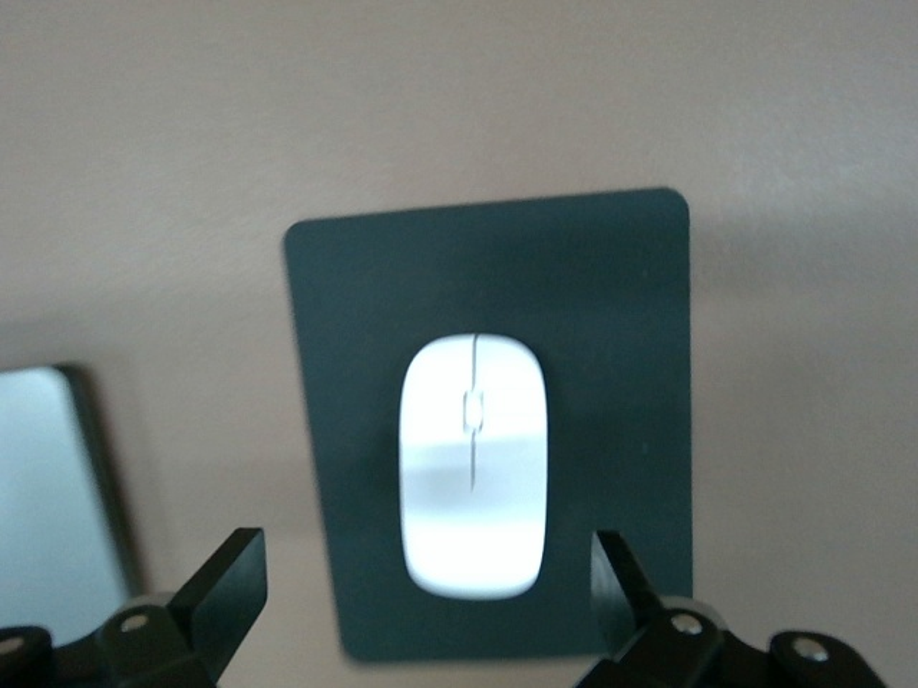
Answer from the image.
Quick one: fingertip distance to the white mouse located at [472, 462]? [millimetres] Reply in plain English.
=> I'd put it at 52 mm.
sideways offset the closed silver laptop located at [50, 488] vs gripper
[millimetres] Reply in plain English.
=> Close to 168 mm to the left.
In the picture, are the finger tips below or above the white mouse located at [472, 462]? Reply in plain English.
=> The finger tips appear below the white mouse located at [472, 462] in the picture.
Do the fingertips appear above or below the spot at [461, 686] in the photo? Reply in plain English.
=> The fingertips appear above the spot at [461, 686] in the photo.
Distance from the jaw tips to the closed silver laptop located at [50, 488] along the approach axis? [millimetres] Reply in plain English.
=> 74 mm ahead.
